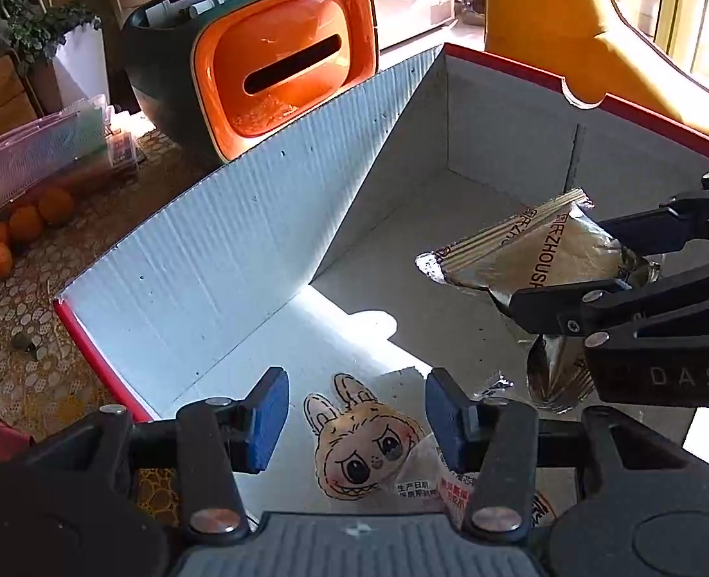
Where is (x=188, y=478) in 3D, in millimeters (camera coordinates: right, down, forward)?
(-27, 31, 71)

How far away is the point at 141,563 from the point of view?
50 mm

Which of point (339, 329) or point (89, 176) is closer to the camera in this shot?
point (339, 329)

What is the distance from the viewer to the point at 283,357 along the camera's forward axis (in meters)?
0.269

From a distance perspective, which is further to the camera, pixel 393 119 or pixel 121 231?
pixel 121 231

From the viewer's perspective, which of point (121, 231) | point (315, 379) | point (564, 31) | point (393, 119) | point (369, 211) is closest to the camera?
point (315, 379)

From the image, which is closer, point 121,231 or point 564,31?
point 121,231

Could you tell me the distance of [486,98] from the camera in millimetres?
289

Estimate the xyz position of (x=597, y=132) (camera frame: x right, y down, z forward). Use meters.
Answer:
(0.142, -0.089, 0.245)

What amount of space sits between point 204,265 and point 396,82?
157 mm

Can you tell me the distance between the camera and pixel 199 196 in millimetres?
210

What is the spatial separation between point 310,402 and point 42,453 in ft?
0.517

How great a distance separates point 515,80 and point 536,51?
13.64 inches

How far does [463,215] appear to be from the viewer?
326 millimetres

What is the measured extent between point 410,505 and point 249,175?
0.169 meters

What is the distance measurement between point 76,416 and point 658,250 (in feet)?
1.059

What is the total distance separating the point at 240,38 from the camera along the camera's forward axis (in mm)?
302

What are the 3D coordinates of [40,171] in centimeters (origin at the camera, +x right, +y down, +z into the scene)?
(-29.3, -10.5, 37.1)

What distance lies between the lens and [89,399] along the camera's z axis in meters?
0.265

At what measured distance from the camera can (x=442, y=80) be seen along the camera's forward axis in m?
0.299

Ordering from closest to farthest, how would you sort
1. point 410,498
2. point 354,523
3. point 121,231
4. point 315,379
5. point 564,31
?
point 354,523 → point 410,498 → point 315,379 → point 121,231 → point 564,31

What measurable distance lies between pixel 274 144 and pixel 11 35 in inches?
60.18

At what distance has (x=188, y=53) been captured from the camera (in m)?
0.278
